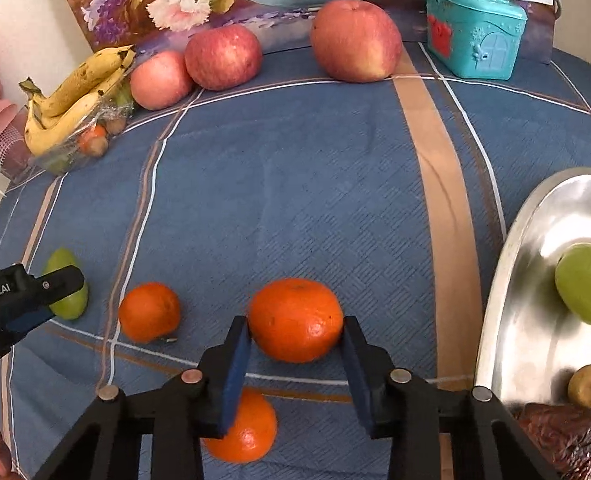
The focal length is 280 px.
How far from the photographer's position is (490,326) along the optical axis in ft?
0.272

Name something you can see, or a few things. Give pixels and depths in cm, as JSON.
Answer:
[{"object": "orange", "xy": [295, 320], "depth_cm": 10.1}, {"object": "steel plate", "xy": [522, 304], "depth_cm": 10.2}]

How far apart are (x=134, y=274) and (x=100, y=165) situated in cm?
17.1

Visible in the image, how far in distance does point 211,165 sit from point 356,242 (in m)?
0.119

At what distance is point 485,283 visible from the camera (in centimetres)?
11.7

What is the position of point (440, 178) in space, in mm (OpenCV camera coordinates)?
(82, -36, 142)

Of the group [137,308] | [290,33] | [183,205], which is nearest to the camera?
[137,308]

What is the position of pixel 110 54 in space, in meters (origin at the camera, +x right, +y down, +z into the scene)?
(-0.190, -0.196, 0.196)

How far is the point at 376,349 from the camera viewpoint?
90 millimetres

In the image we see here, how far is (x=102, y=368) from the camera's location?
0.471ft

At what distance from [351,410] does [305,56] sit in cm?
30.0

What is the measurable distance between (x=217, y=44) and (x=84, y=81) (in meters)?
0.166

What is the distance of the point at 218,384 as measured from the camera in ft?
0.244

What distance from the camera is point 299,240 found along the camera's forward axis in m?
0.151

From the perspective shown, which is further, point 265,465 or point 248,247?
point 248,247

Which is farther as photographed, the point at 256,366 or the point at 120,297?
the point at 120,297

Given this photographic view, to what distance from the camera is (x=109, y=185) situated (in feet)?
0.740

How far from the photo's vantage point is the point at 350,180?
15.7cm
